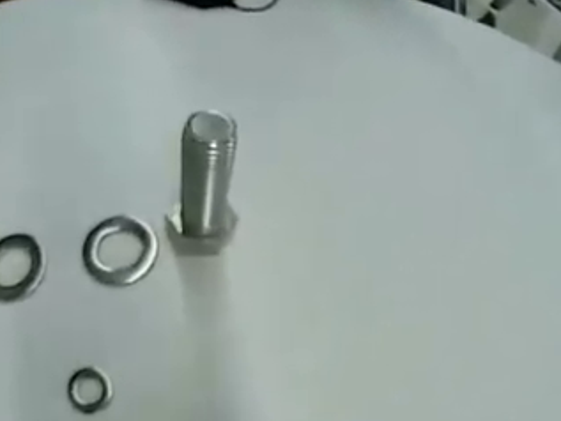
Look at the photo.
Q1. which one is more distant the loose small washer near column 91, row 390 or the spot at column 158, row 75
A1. the spot at column 158, row 75

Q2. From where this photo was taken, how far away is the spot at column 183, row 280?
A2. 161mm

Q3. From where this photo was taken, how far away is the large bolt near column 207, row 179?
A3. 137mm

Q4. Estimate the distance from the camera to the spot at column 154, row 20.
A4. 295mm

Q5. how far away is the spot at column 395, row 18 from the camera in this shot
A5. 415mm

